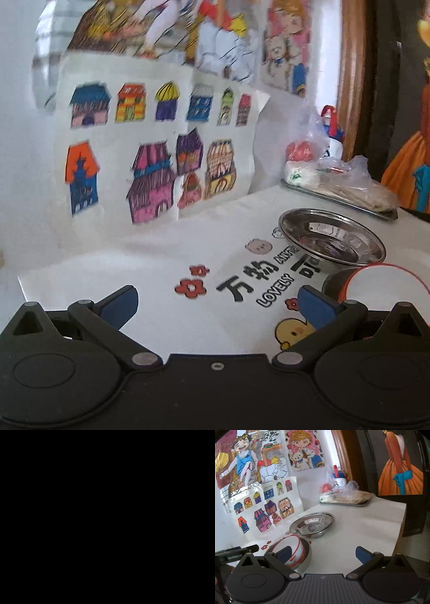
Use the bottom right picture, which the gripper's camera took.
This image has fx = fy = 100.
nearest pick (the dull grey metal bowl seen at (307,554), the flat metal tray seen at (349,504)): the dull grey metal bowl
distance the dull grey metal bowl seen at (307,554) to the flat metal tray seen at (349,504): 37.1 centimeters
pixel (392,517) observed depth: 32.3 centimeters
